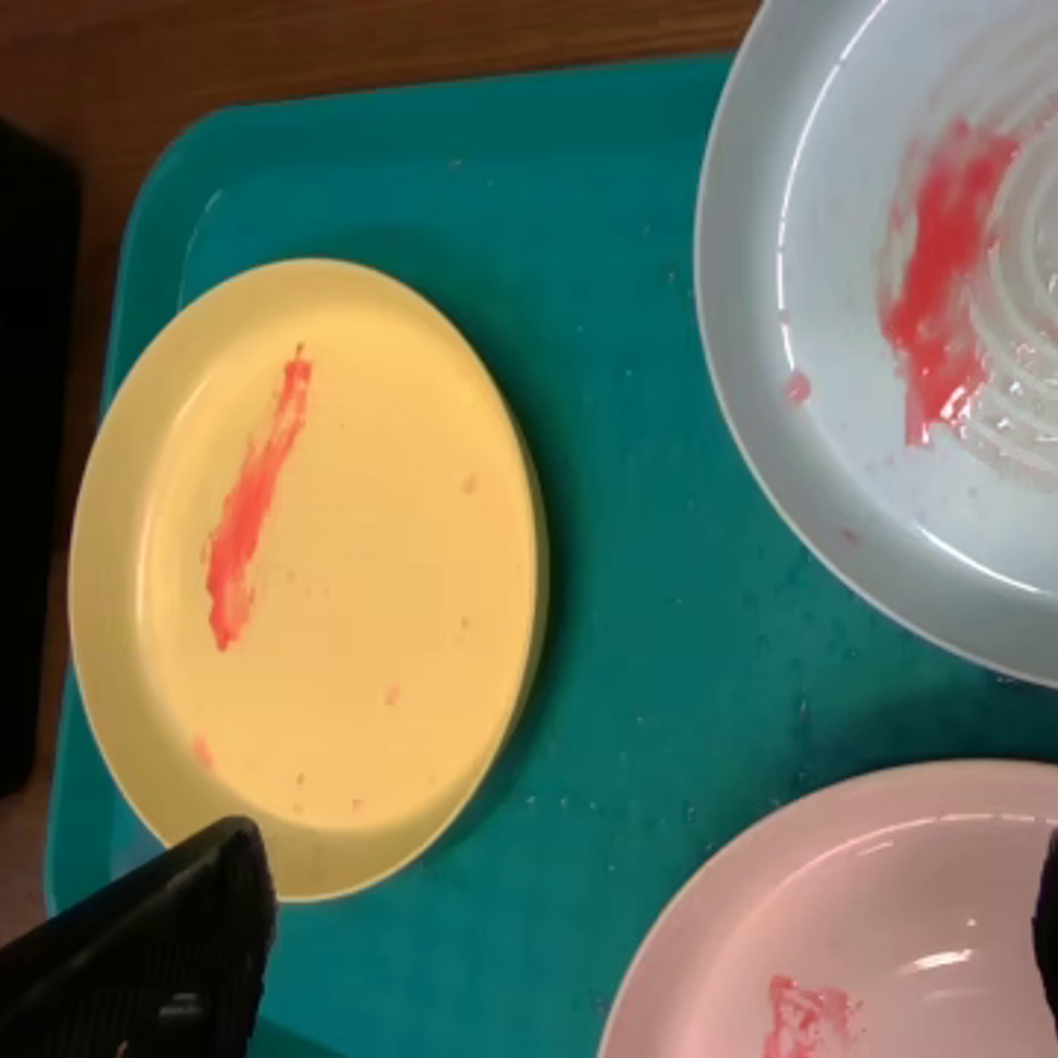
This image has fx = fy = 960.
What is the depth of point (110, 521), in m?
0.320
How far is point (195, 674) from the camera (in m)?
0.314
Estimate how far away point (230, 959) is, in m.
0.086
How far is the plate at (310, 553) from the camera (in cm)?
28.3
